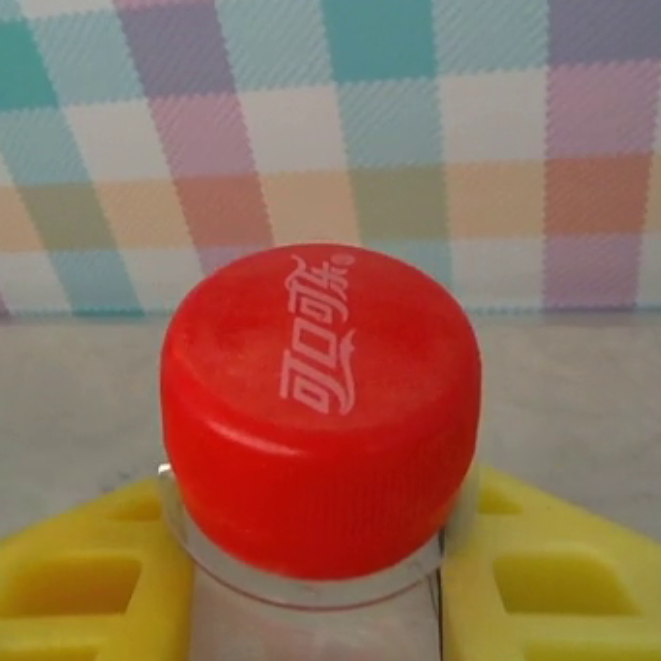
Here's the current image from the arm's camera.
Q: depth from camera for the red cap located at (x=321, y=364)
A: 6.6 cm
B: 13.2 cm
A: A: 6.6 cm
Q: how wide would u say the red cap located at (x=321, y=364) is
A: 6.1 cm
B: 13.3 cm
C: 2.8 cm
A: C: 2.8 cm
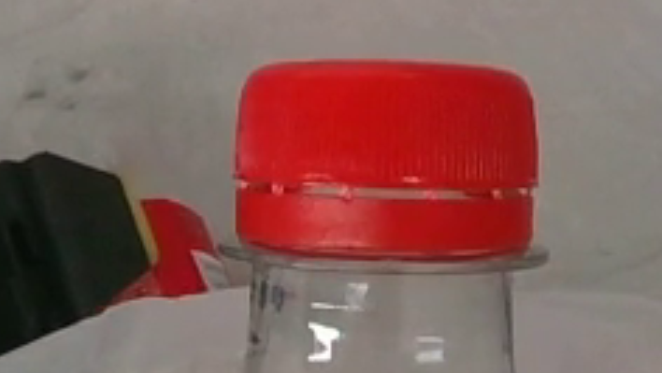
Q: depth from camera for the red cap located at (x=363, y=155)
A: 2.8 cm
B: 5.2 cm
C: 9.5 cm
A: C: 9.5 cm
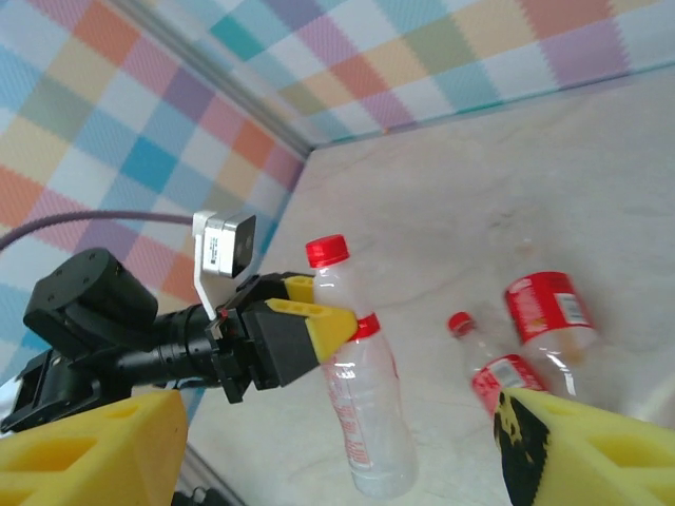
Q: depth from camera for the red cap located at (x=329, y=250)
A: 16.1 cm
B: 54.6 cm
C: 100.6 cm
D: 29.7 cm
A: D: 29.7 cm
